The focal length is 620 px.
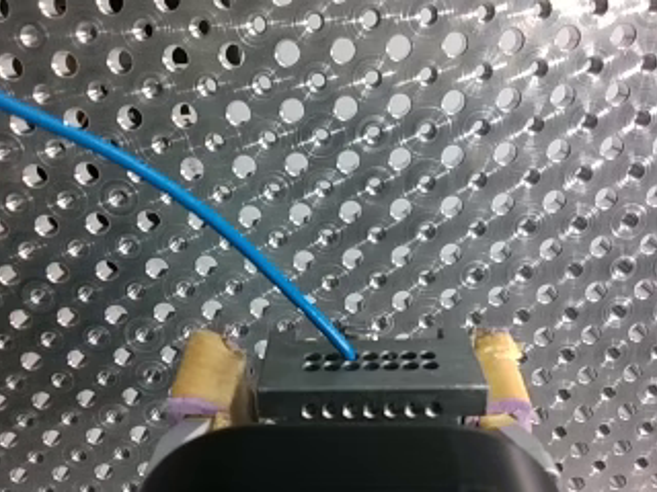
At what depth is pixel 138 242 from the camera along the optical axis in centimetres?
25.6

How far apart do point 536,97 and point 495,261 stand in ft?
0.23

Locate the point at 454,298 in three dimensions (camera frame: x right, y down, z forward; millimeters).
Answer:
(56, 23, 271)

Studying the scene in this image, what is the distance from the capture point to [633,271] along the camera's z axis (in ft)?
0.87

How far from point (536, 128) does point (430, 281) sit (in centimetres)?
7.7

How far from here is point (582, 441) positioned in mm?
295

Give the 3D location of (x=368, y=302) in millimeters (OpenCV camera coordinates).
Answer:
(18, 25, 272)

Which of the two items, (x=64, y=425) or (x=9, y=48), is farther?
(x=64, y=425)

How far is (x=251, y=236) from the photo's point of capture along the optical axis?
0.26 meters

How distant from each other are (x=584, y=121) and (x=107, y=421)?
24.1 centimetres

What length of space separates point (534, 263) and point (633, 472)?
12.7 centimetres

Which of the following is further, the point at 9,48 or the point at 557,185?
the point at 557,185

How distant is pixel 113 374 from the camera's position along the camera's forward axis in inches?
10.76

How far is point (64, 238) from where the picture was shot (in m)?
0.25

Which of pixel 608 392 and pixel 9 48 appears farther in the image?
pixel 608 392

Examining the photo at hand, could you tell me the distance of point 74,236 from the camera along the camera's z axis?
0.828ft

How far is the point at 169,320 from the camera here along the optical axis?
0.877ft
